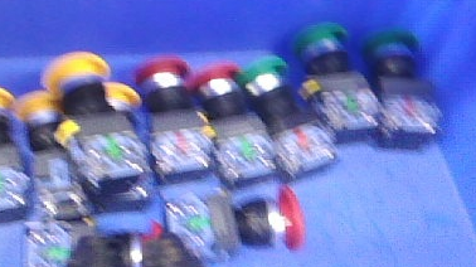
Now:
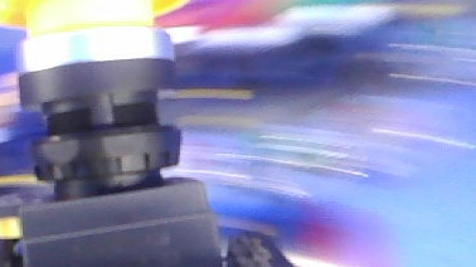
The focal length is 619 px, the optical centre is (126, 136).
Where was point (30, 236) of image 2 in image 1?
moved
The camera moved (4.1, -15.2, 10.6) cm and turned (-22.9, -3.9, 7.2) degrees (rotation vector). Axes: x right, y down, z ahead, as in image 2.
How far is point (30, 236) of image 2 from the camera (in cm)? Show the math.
Same point in image 1: it moved, so can't triangulate
Depth by eye ≈ 9.9 cm
